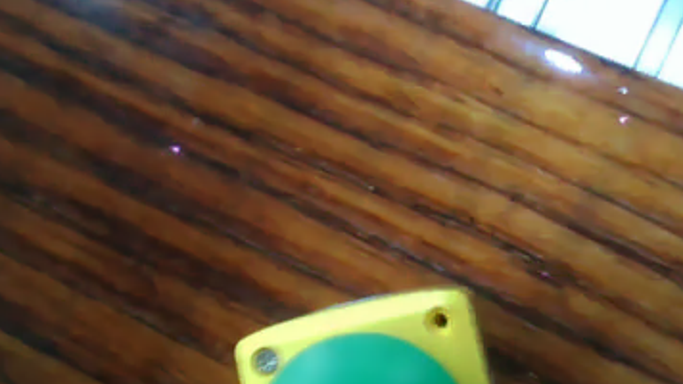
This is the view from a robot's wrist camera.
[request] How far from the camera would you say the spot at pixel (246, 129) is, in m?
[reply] 0.331m
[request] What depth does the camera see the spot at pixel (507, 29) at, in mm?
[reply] 320mm
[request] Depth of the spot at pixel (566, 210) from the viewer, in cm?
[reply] 31.0cm
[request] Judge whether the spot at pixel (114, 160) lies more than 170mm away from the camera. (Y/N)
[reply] Y
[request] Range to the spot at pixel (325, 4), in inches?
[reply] 13.1in
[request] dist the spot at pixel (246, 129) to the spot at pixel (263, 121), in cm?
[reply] 0.7cm
